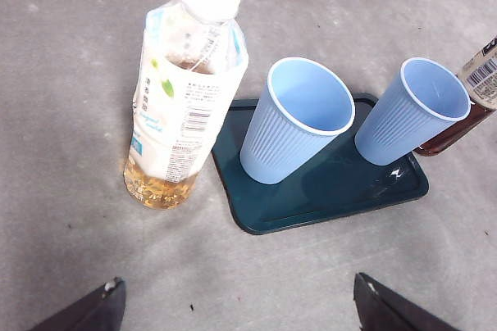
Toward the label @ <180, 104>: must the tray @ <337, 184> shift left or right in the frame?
Left.

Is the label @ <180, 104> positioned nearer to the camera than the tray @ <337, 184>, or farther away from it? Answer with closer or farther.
Closer.

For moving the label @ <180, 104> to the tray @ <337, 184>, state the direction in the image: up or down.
Down.

